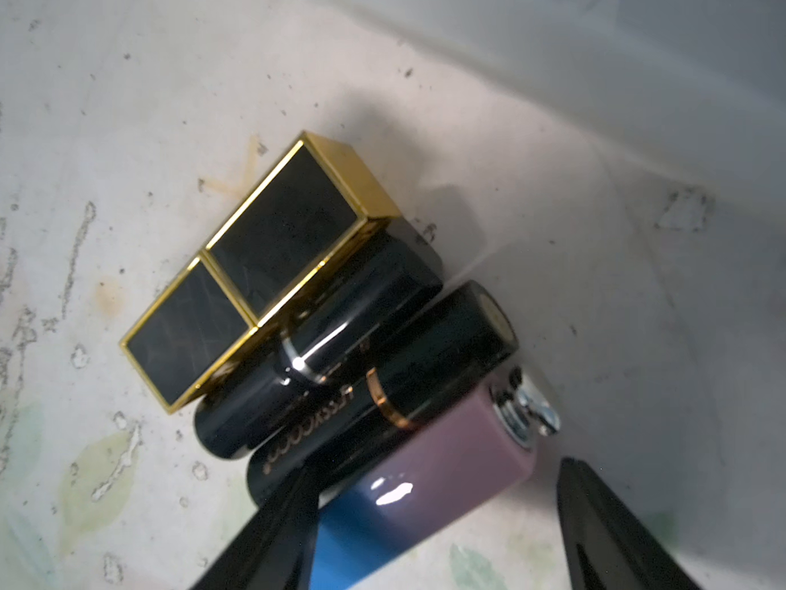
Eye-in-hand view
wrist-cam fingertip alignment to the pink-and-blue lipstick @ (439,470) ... right by 2 mm and up by 7 mm
